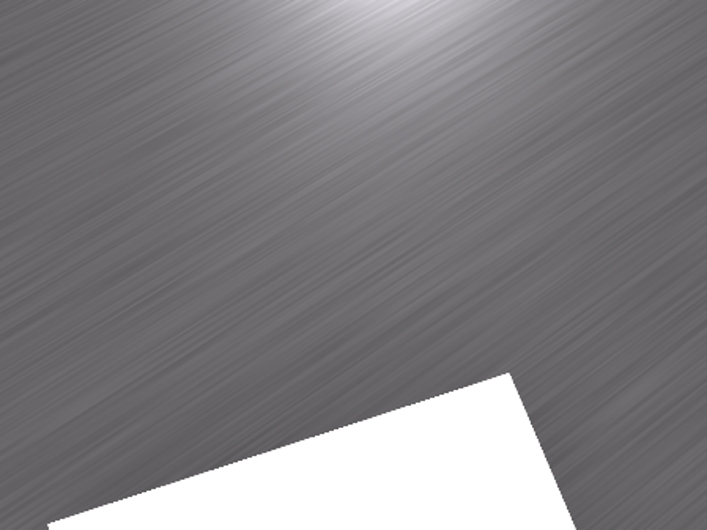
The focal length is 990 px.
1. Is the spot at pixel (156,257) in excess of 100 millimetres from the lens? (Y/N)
Y
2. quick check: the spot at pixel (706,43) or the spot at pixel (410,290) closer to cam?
The spot at pixel (410,290)
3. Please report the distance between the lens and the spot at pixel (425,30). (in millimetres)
330 millimetres
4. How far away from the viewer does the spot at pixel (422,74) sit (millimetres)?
323 millimetres
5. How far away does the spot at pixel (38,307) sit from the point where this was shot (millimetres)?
280 millimetres
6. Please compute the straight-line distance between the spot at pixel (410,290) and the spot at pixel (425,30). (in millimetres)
94 millimetres
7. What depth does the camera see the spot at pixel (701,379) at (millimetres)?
289 millimetres
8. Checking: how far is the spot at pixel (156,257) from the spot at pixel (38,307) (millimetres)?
36 millimetres
